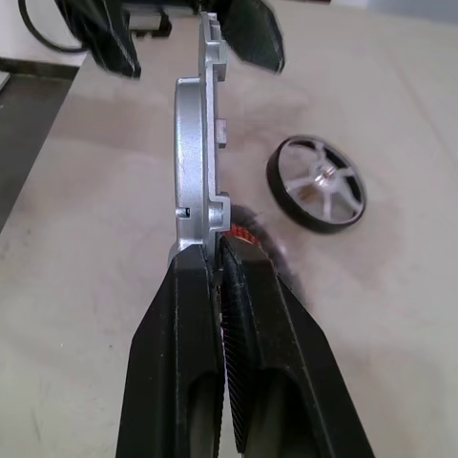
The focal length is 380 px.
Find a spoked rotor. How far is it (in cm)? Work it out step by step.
Pixel: (317, 184)
Opposite edges: (278, 147), (354, 223)
Size in the image = sqrt((354 - 278)**2 + (223 - 147)**2) = 107 px
Physical size ~ 8.3 cm
Depth = focal length * physical size / size in the image = 380 * 8.3 / 107 = 29.5 cm
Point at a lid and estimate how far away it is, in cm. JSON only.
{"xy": [197, 143], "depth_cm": 10.5}
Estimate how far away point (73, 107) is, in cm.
34.5
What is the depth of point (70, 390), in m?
0.20
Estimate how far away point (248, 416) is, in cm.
6.4
